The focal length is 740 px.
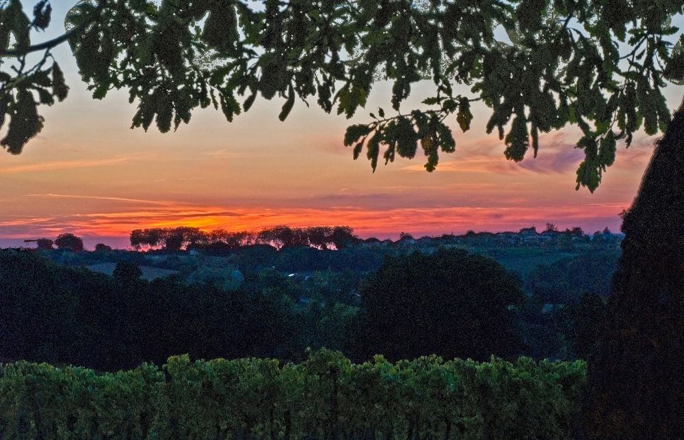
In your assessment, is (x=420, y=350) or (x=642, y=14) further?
(x=420, y=350)

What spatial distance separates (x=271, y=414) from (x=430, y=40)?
6414 mm

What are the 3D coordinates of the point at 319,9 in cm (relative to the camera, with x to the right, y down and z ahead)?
(-18, -169, 589)

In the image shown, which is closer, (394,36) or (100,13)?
(100,13)

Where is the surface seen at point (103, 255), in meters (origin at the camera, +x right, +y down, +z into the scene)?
(-15.36, 2.27, 47.41)

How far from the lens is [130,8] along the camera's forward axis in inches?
192

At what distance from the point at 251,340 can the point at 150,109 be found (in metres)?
33.6

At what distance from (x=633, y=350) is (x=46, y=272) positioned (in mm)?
36741

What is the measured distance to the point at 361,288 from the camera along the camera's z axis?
100 feet

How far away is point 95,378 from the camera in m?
10.9

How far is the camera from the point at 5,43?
3635 millimetres

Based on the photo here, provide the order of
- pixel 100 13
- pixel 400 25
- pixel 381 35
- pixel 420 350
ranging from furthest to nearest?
pixel 420 350
pixel 381 35
pixel 400 25
pixel 100 13

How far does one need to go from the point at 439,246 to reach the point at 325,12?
86.6 feet

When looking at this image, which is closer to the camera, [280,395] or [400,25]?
[400,25]

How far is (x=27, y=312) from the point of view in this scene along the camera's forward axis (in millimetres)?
35875

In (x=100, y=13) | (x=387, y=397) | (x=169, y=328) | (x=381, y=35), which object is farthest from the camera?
(x=169, y=328)

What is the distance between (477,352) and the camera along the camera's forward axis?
28.3m

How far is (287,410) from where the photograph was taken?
10.2 metres

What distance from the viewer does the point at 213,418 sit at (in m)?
10.3

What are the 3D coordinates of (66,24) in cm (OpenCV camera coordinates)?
(-163, -116, 434)

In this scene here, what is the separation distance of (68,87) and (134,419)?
25.7 ft

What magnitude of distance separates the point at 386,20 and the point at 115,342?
33.4 metres

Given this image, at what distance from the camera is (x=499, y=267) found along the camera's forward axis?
29.8 m
